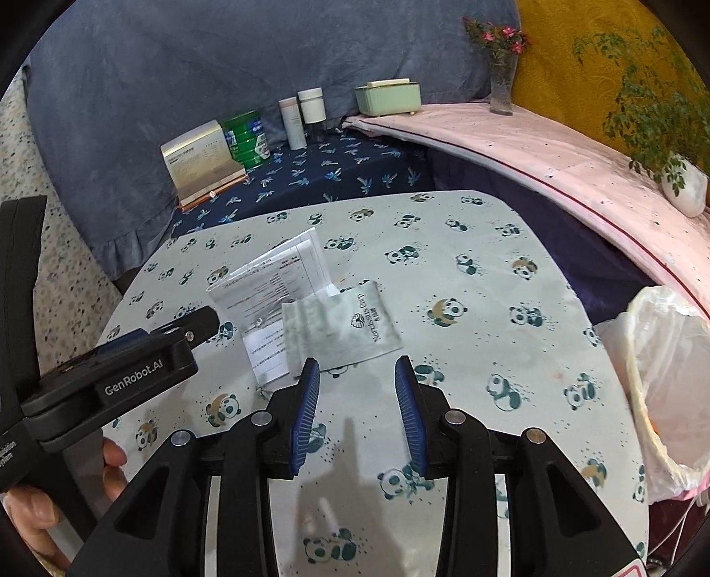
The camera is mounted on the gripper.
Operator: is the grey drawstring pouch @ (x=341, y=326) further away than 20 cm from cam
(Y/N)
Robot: Y
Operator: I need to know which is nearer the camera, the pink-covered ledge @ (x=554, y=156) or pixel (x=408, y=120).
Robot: the pink-covered ledge @ (x=554, y=156)
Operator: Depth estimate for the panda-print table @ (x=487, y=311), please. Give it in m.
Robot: 0.233 m
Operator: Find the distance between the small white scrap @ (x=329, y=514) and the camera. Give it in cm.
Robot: 14.0 cm
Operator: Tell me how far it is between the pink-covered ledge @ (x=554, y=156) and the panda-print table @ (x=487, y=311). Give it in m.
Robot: 0.492 m
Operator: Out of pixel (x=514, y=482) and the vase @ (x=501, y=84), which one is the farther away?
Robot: the vase @ (x=501, y=84)
